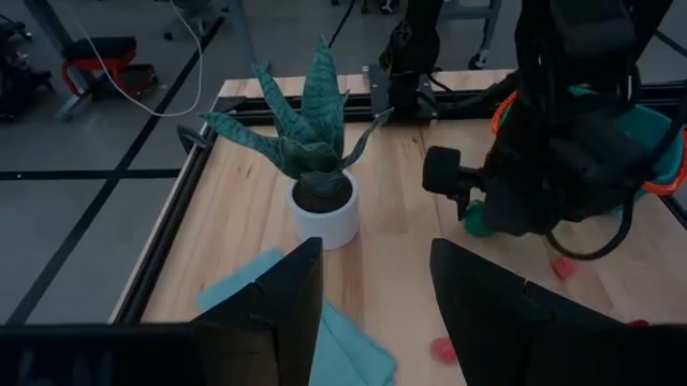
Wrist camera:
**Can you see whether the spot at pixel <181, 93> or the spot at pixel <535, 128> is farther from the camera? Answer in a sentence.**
Measured from the camera, the farther of the spot at pixel <181, 93> and the spot at pixel <535, 128> is the spot at pixel <181, 93>.

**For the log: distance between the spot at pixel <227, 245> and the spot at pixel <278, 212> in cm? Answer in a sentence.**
The distance separating the spot at pixel <227, 245> and the spot at pixel <278, 212> is roughly 8.8 centimeters.

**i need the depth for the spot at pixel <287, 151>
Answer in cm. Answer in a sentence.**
Seen from the camera, the spot at pixel <287, 151> lies at a depth of 34.1 centimeters.

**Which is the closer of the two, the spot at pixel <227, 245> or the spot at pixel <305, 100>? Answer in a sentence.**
Between the spot at pixel <305, 100> and the spot at pixel <227, 245>, the nearer to the camera turns out to be the spot at pixel <305, 100>.

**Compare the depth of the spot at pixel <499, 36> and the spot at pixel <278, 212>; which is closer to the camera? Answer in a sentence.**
From the camera's viewpoint, the closer of the spot at pixel <499, 36> and the spot at pixel <278, 212> is the spot at pixel <278, 212>.

